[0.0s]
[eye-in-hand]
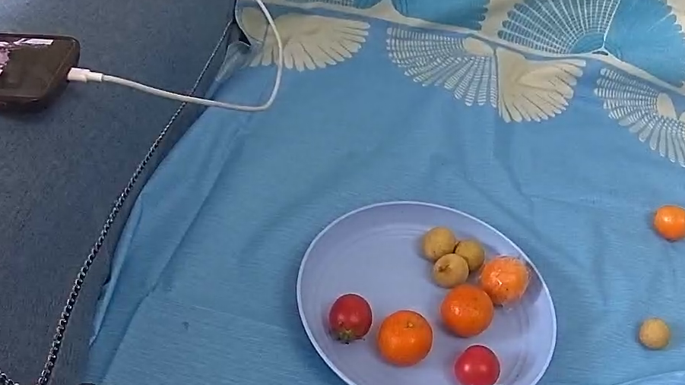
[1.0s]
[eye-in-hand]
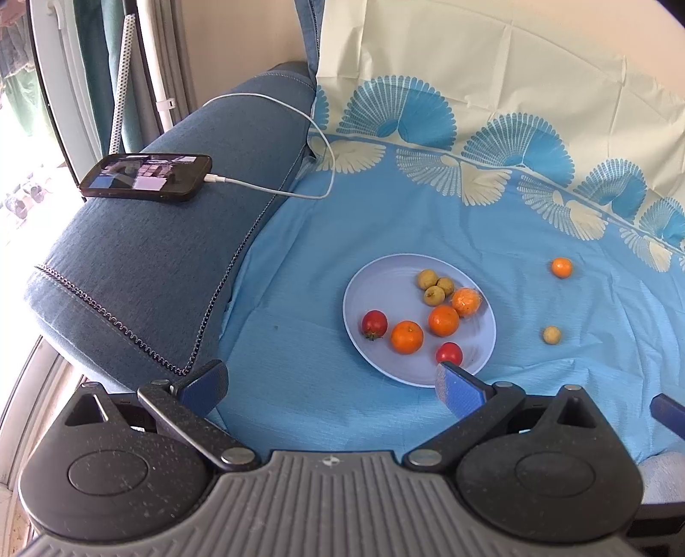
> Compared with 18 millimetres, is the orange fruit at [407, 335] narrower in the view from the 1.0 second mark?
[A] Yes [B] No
[B] No
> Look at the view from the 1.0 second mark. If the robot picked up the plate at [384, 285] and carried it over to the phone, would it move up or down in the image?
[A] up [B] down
[A] up
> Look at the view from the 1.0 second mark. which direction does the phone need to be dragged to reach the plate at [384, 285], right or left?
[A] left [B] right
[B] right
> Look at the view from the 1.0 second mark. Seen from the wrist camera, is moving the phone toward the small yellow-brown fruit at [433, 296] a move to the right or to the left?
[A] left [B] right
[B] right
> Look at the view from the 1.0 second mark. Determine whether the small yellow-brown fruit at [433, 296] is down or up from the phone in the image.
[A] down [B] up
[A] down
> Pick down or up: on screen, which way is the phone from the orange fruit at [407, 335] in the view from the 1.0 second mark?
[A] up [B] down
[A] up
